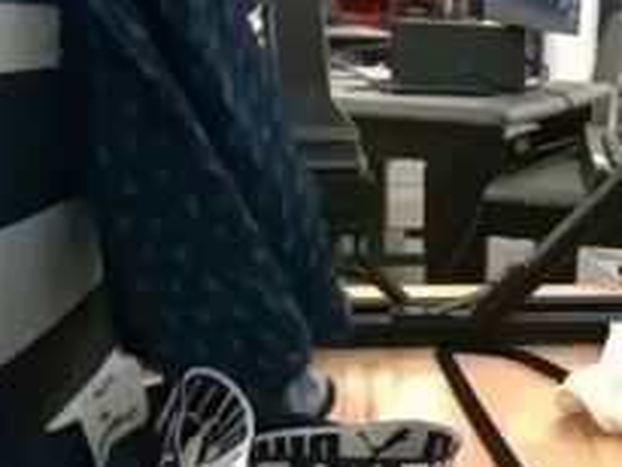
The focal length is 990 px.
Operator: What's nearer the camera in this picture, the spot at pixel [423, 47] or the spot at pixel [253, 150]? Reply in plain English.
Robot: Comparing the spot at pixel [423, 47] with the spot at pixel [253, 150], the nearer to the camera is the spot at pixel [253, 150].
Operator: Based on this photo, what's the distance between the spot at pixel [550, 131] and the spot at pixel [253, 150]? Roughly is fine. Reply in plain English.
Robot: The distance of the spot at pixel [550, 131] from the spot at pixel [253, 150] is about 135 cm.
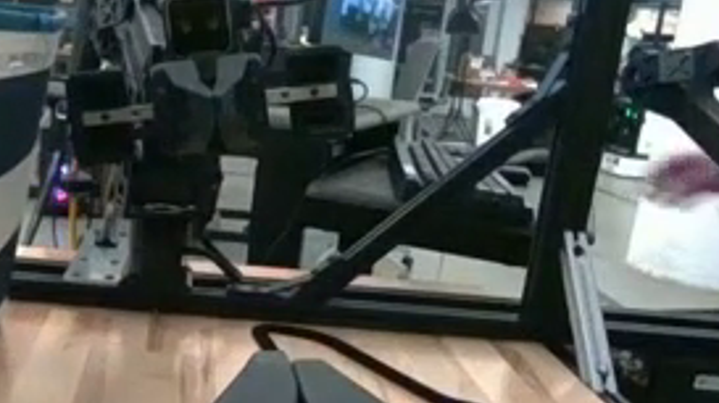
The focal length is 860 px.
Operator: What's nearer the camera in this picture, the spot at pixel [504, 243] or the spot at pixel [135, 280]? Reply in plain English.
Robot: Comparing the spot at pixel [504, 243] with the spot at pixel [135, 280], the nearer to the camera is the spot at pixel [135, 280].
Operator: Based on this photo, what's the distance between the spot at pixel [596, 127] and the spot at pixel [504, 243]? Roughly is fine. Reply in plain English.
Robot: The distance of the spot at pixel [596, 127] from the spot at pixel [504, 243] is about 22 cm.
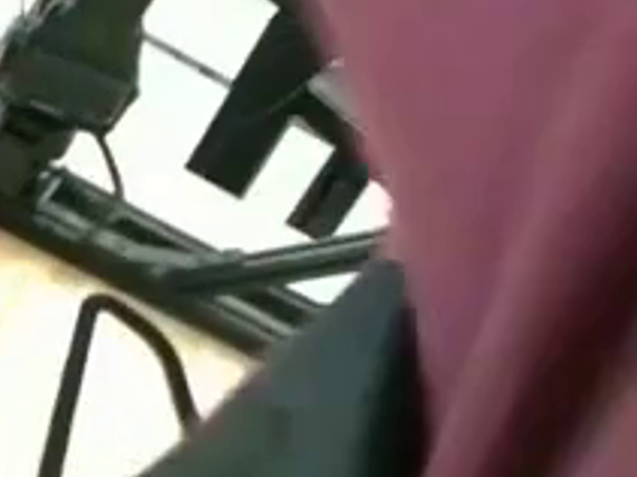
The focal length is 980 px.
Operator: What's nearer the camera in this picture, the spot at pixel [285, 49] or the spot at pixel [375, 360]? Reply in plain English.
Robot: Comparing the spot at pixel [285, 49] with the spot at pixel [375, 360], the nearer to the camera is the spot at pixel [375, 360].
Operator: Based on this photo, what's the distance between the spot at pixel [285, 49] and the spot at pixel [246, 227]? Roughly is fine. Reply in plain English.
Robot: The distance of the spot at pixel [285, 49] from the spot at pixel [246, 227] is about 27 cm.
